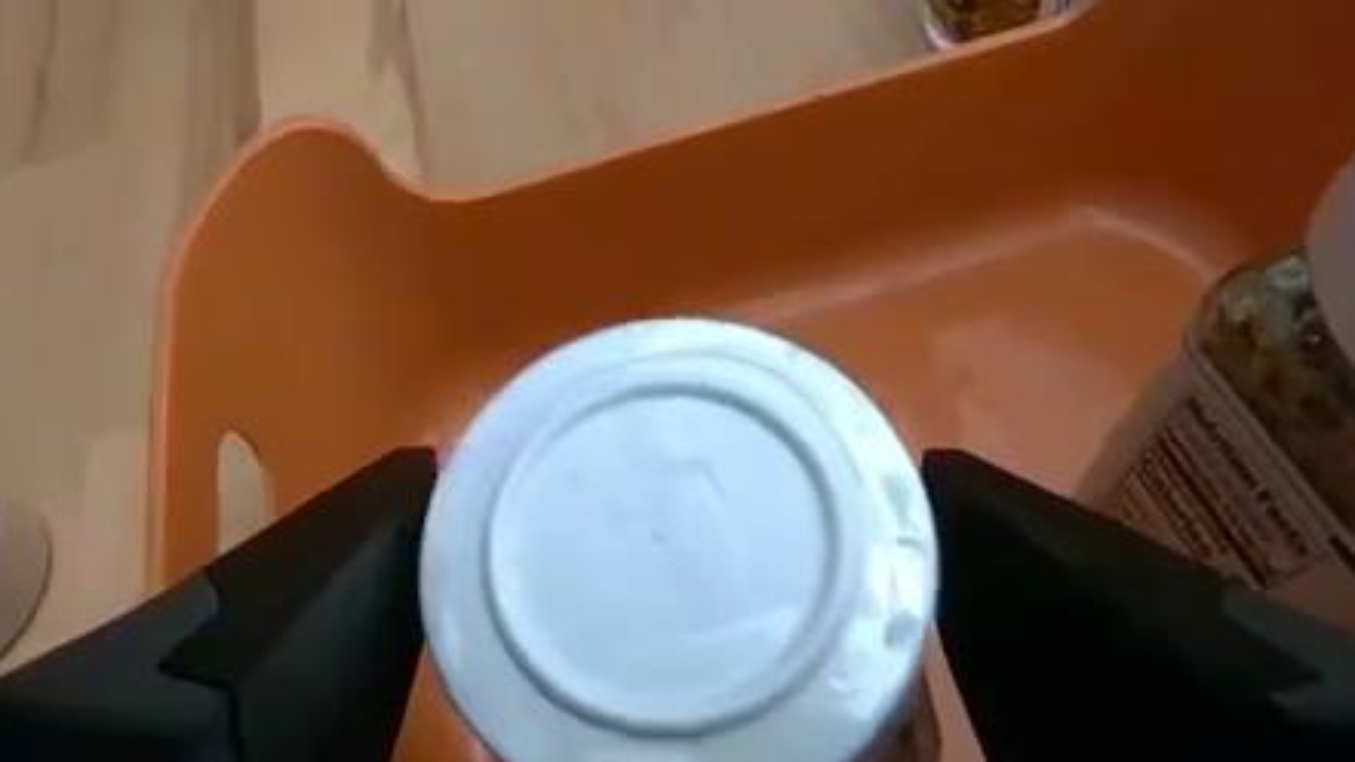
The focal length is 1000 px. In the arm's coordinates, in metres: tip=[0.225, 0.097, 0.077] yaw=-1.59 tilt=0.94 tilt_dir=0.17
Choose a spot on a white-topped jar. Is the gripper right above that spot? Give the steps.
White-topped jar: pixel (677, 569)
Going straight down, the gripper lands at: (678, 481)
Error right in the image: about 0.004 m
Error up in the image: about -0.017 m
Image right, in the arm's axes = (cos(yaw), sin(yaw)) = (cos(-1.59), sin(-1.59)) = (-0.019, -1.000)
Image up, in the arm's axes = (-sin(yaw), cos(yaw)) = (1.000, -0.019)
Move = error right * image right + error up * image up = 0.004 * (-0.019, -1.000) + (-0.017) * (1.000, -0.019) = (-0.017, -0.004) m
New position = tip + move = (0.225, 0.097) + (-0.017, -0.004) = (0.208, 0.093) m
Distance to move = sqrt((-0.017)^2 + (-0.004)^2) = 0.017 m
Lined up (within 0.02 m)? 0.017 < 0.02, so yes
